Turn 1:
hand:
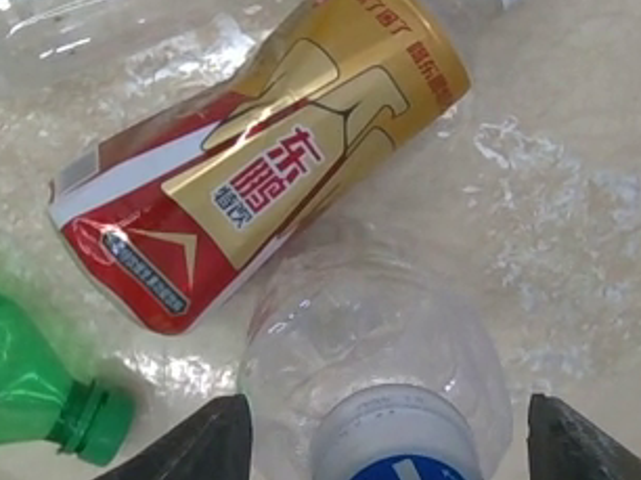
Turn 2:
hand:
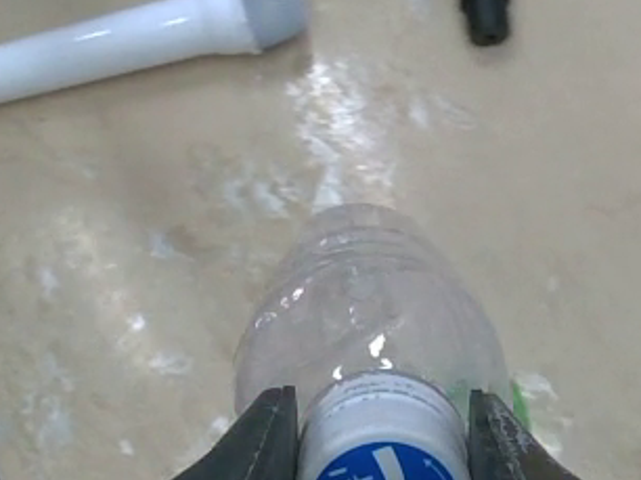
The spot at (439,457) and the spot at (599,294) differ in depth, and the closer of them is the spot at (439,457).
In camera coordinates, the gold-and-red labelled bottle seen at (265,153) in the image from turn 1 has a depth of 26.4cm.
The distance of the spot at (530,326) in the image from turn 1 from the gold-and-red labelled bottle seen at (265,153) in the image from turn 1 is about 14.7cm.
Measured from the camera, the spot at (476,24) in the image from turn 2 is 48.1cm away.
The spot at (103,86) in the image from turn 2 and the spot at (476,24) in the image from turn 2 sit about 22.6cm from each other.
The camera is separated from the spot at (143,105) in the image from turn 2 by 51.4cm.
